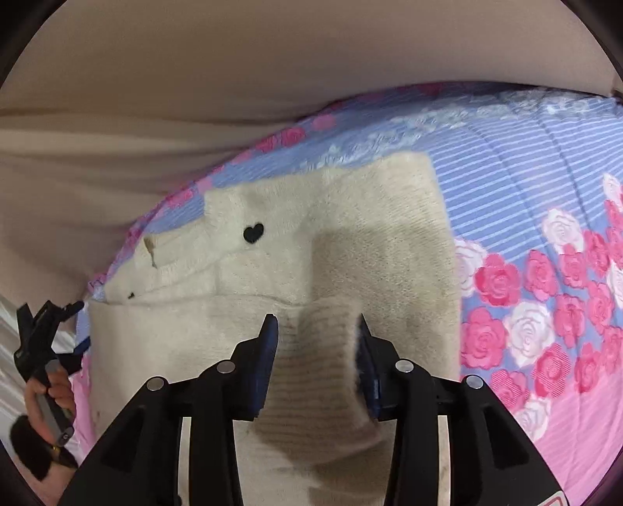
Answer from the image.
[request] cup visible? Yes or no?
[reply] no
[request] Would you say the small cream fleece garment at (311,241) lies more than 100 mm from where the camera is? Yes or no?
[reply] yes
